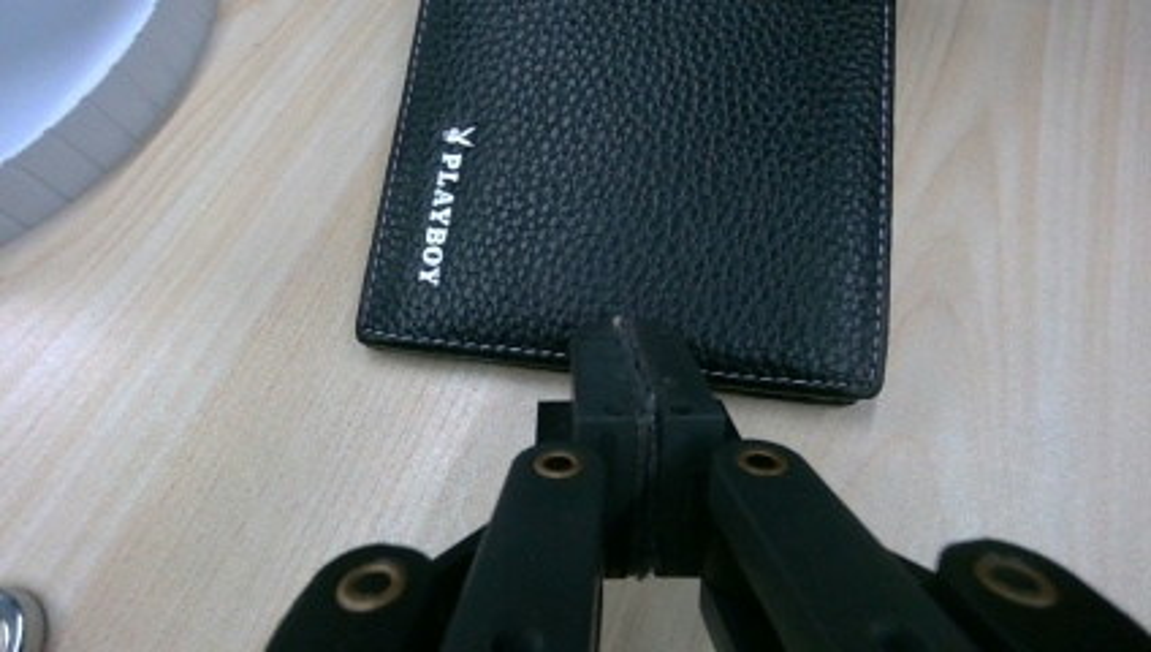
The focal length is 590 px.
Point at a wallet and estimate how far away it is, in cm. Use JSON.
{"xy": [636, 175], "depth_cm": 11.9}
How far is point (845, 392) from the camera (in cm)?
10.7
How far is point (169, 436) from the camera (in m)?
0.116
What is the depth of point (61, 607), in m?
0.106
